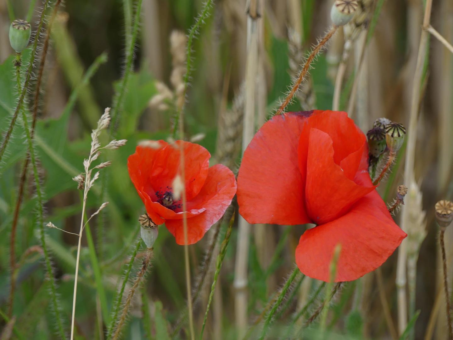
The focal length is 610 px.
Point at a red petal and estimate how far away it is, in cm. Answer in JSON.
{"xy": [273, 174], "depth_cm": 26.5}
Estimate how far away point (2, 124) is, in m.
0.38
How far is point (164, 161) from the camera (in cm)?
26.9
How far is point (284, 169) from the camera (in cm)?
26.6
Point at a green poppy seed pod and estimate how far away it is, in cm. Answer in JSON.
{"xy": [148, 230], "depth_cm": 25.4}
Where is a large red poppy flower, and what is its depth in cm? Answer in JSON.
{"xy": [319, 191], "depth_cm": 25.4}
